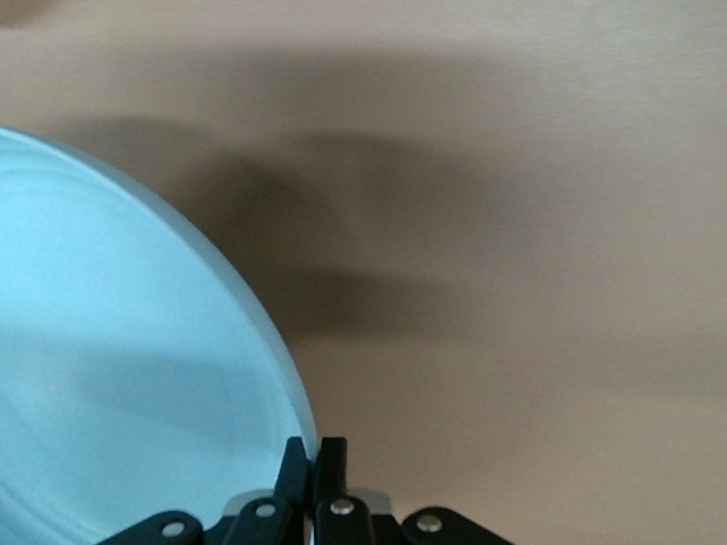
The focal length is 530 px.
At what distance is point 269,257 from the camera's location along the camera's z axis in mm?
259

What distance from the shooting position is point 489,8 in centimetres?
20.5

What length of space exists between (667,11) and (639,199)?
71 mm

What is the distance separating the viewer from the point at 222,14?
0.727ft

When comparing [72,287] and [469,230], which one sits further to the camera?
[469,230]

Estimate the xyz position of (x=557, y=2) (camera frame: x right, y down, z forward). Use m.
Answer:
(0.074, -0.103, 0.200)

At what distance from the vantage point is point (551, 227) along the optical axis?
23.2 cm

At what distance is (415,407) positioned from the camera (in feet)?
0.904

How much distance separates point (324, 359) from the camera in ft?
0.900

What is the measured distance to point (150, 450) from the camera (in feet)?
0.648

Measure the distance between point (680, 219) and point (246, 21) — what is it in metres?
0.201

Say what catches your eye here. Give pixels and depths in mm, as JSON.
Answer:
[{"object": "blue plate", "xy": [78, 377], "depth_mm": 194}]

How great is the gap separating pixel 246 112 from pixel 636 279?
0.189 meters

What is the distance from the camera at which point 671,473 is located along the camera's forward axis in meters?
0.265

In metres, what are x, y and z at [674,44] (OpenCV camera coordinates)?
(0.117, -0.086, 0.199)

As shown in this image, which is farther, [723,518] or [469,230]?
[723,518]
